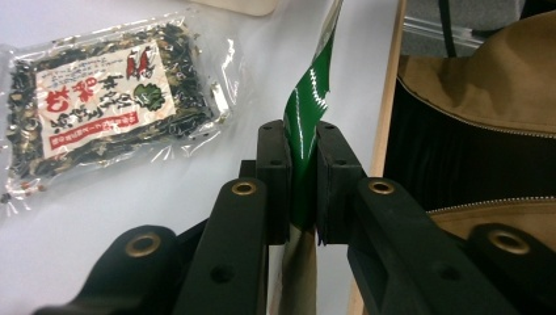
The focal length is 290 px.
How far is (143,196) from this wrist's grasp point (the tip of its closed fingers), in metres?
0.190

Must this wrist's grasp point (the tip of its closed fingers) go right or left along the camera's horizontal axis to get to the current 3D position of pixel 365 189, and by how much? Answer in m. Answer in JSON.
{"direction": "right", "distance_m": 0.019}

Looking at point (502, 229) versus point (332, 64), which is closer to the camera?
point (502, 229)

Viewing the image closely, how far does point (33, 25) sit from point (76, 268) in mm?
282

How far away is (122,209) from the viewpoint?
243 millimetres

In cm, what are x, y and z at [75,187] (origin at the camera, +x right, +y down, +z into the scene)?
(-17.9, 2.6, 25.0)

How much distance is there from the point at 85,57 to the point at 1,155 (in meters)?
0.118

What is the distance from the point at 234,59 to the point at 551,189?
31.2 cm

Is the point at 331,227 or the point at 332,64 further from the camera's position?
the point at 332,64

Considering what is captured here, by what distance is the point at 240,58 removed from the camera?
30.9 cm

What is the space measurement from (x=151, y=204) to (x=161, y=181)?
0.069ft

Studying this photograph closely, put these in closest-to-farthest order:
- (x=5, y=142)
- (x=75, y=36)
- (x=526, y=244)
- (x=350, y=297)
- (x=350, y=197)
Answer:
(x=526, y=244) < (x=350, y=197) < (x=350, y=297) < (x=5, y=142) < (x=75, y=36)

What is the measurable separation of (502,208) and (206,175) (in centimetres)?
26.3

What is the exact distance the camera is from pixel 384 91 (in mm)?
299

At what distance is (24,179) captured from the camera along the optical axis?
0.784ft

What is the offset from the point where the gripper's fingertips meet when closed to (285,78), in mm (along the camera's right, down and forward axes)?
(3, -80, 194)

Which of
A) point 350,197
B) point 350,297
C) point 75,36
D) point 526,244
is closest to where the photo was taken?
point 526,244

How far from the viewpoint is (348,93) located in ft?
0.970

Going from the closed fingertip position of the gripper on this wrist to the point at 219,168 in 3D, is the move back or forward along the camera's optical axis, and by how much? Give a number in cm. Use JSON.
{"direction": "forward", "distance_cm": 15.2}

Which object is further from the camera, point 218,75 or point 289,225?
point 218,75

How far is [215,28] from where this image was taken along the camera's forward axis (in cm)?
32.5

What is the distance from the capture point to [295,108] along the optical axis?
104 millimetres

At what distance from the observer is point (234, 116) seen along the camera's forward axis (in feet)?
0.924

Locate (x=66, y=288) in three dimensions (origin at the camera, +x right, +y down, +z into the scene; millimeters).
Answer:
(-164, 101, 219)

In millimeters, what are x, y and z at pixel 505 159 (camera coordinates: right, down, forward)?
(211, 1, 262)

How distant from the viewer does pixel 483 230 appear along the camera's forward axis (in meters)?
0.065

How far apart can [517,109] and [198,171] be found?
1.004ft
